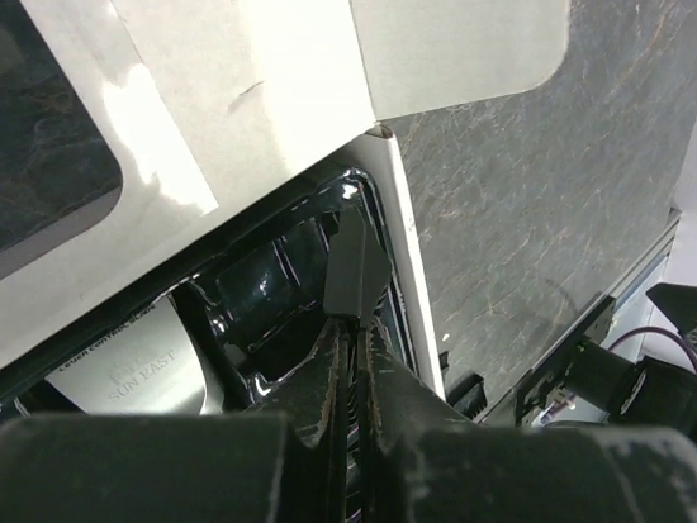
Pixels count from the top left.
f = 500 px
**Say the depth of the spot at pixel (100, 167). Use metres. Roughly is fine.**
About 0.16 metres.

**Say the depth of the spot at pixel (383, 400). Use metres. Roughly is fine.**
About 0.08 metres.

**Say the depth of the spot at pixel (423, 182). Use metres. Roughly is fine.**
About 0.27 metres.

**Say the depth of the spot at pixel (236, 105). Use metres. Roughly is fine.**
About 0.12 metres.

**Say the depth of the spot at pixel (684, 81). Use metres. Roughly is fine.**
About 0.50 metres.

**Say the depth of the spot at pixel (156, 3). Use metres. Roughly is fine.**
About 0.10 metres.

